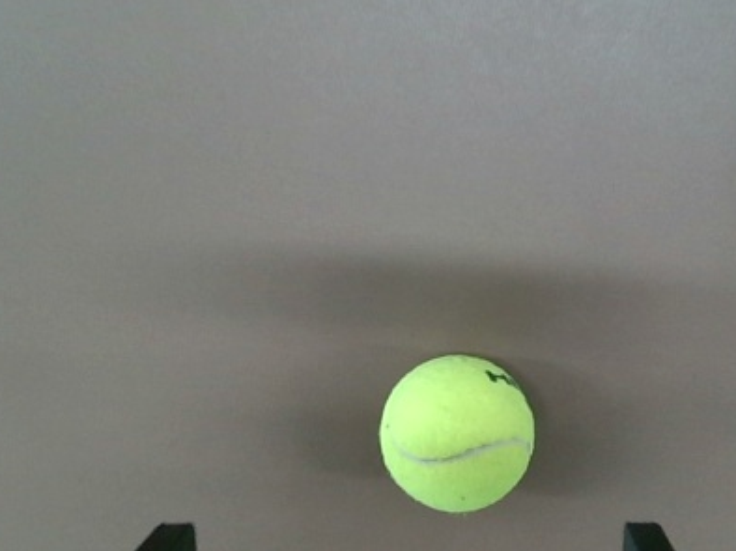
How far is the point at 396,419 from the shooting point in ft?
1.012

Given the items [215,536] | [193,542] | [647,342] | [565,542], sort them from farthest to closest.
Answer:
1. [215,536]
2. [565,542]
3. [647,342]
4. [193,542]

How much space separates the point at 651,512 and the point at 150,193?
0.278 meters

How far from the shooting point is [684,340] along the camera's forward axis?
12.40 inches

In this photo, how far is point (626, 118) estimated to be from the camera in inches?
11.78

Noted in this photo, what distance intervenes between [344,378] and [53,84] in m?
0.186

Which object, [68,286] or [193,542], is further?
[68,286]

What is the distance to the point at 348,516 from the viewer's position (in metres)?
0.361

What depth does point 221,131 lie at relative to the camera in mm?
332

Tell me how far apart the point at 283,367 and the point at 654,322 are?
0.174 meters

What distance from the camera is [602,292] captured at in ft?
1.040

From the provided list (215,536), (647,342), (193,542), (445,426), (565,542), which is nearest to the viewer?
(193,542)

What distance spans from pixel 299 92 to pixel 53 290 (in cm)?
15.2

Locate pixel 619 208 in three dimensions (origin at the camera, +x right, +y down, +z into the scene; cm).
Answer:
(11.1, -3.0, 30.8)

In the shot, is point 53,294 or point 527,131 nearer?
point 527,131

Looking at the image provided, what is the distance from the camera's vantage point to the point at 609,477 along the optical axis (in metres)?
0.334

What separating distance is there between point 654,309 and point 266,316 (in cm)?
17.9

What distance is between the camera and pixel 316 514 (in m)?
0.363

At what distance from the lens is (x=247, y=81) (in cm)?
32.5

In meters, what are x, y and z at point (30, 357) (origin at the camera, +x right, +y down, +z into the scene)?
(-0.161, 0.039, 0.371)

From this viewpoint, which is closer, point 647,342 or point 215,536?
point 647,342

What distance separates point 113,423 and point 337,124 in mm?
184

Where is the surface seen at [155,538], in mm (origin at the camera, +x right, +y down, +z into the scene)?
(-41, 51, 147)
